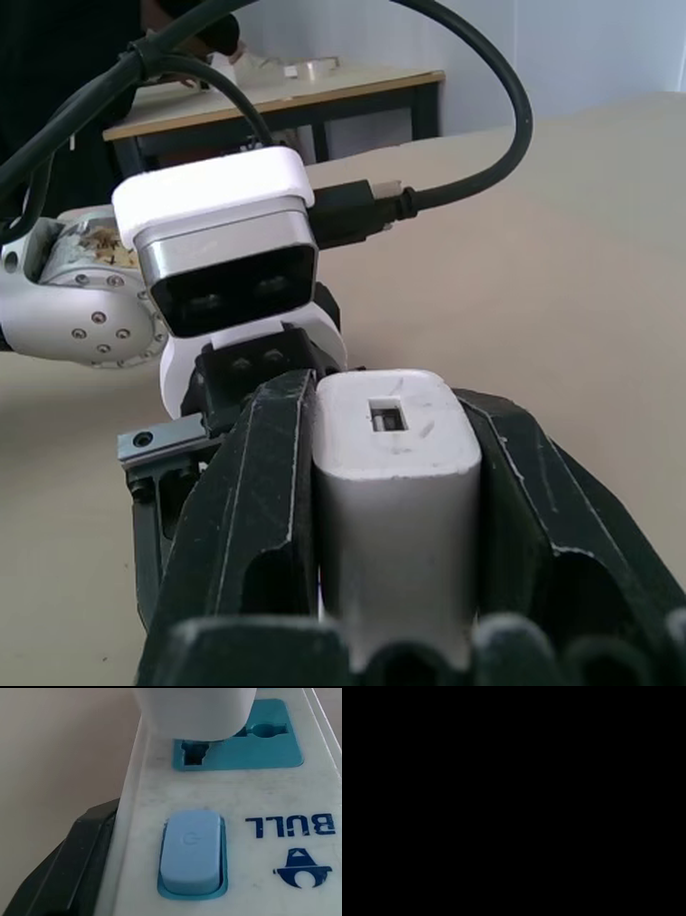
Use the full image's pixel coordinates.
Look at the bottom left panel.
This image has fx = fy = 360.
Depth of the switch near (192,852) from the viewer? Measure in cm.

6.6 centimeters.

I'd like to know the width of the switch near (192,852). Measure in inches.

0.4 inches.

